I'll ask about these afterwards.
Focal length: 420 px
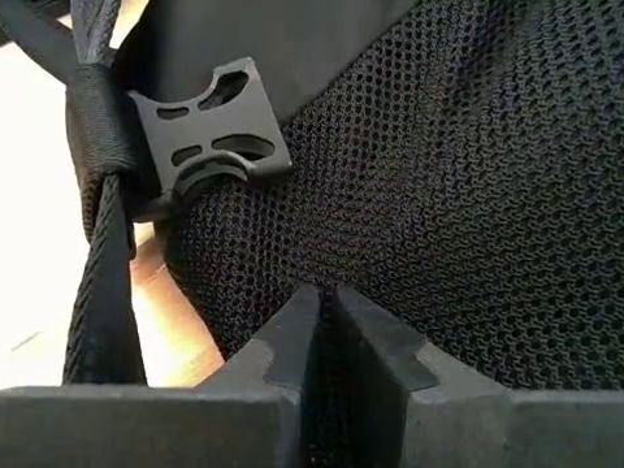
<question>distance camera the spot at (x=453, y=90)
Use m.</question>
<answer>0.116</answer>
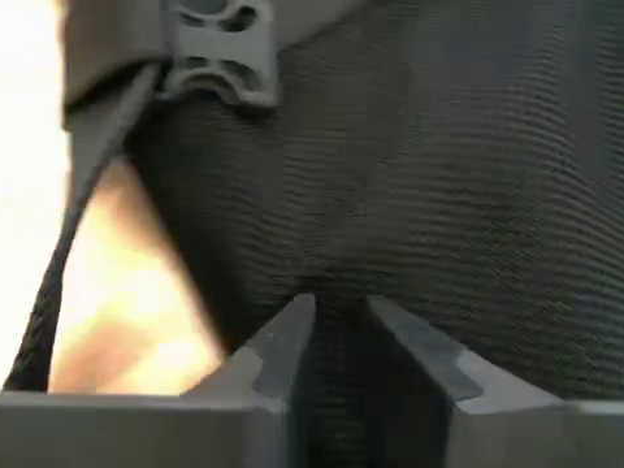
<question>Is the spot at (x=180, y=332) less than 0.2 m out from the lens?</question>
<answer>yes</answer>
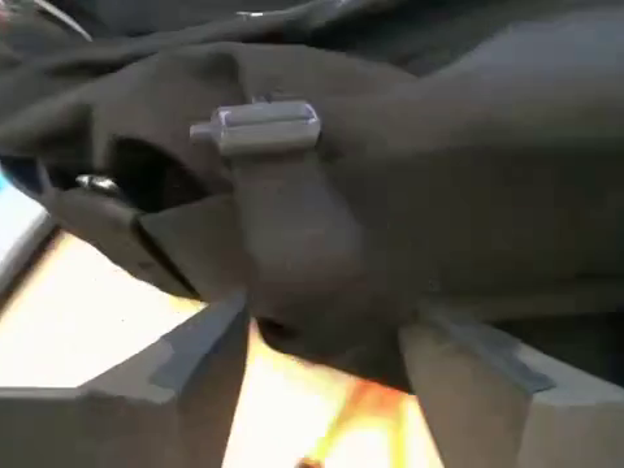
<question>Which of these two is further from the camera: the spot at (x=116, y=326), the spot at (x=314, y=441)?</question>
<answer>spot at (x=116, y=326)</answer>
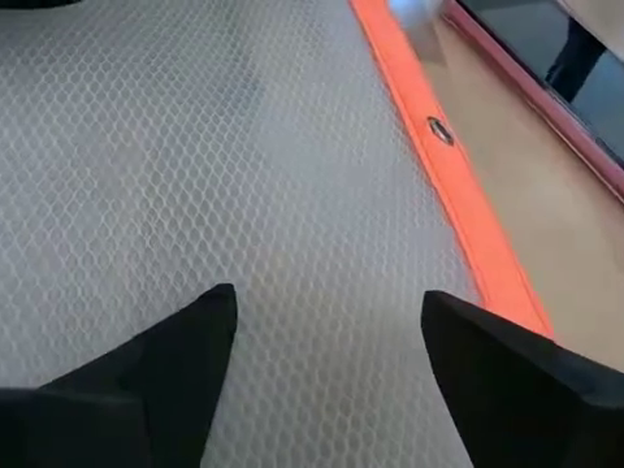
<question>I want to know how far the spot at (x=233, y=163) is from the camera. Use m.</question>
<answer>0.135</answer>
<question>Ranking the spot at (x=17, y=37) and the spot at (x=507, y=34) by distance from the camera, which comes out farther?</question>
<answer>spot at (x=507, y=34)</answer>
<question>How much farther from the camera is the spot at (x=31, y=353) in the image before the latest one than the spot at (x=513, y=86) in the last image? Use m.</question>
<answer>0.073</answer>
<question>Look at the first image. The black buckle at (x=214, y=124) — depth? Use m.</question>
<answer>0.110</answer>
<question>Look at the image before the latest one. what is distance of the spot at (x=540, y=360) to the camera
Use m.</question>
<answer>0.070</answer>
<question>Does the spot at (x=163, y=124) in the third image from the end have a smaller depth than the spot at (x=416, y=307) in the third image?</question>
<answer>no</answer>
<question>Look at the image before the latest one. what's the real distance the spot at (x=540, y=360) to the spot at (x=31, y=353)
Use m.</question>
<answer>0.323</answer>
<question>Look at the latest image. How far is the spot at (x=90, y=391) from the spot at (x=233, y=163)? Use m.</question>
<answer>0.091</answer>
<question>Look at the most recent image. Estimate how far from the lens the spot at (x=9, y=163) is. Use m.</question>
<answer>0.111</answer>
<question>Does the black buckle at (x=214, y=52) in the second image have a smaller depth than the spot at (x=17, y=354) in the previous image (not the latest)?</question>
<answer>yes</answer>
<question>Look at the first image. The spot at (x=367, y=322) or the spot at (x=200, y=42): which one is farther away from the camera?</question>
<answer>spot at (x=200, y=42)</answer>
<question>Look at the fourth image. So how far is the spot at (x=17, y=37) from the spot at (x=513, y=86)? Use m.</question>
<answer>0.209</answer>
